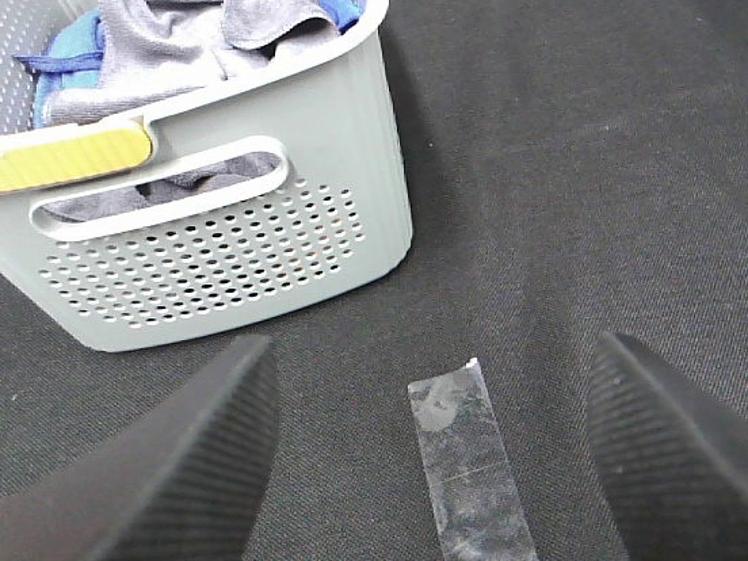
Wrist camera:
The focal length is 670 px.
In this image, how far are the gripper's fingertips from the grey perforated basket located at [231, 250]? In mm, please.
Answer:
around 271 mm
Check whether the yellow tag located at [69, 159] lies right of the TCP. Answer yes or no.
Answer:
no
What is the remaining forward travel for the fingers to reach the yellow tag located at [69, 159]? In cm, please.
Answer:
around 17.9 cm
